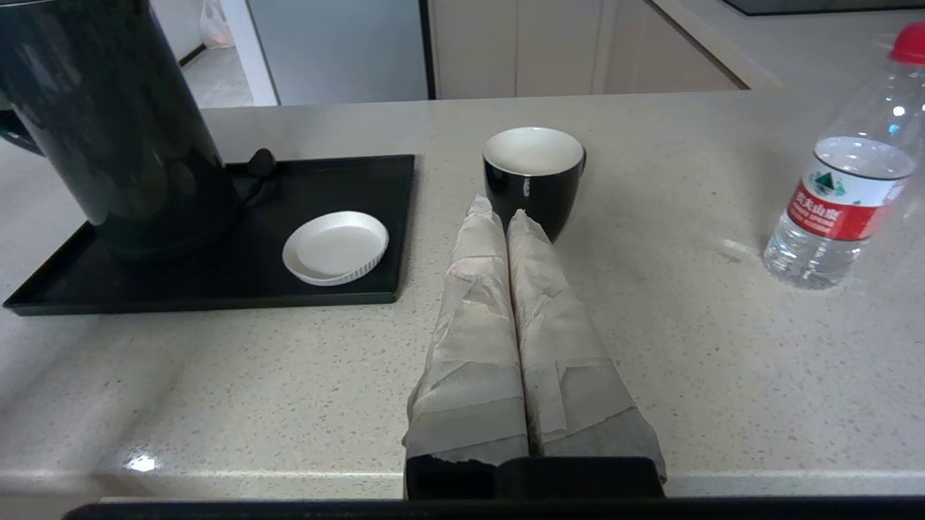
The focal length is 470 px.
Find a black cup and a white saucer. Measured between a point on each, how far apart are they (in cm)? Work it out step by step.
Black cup: at (535, 156), depth ~ 45.1 cm
White saucer: at (335, 248), depth ~ 46.6 cm
Difference across the image ~ 21.5 cm
Depth difference = 46.6 - 45.1 = 1.5 cm
Total distance = sqrt(difference across the image**2 + depth difference**2) = sqrt(21.5**2 + 1.5**2) = 21.6 cm
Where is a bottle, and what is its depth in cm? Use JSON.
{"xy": [862, 167], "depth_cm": 33.2}
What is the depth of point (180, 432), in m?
0.328
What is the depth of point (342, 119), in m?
0.699
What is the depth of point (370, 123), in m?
0.685
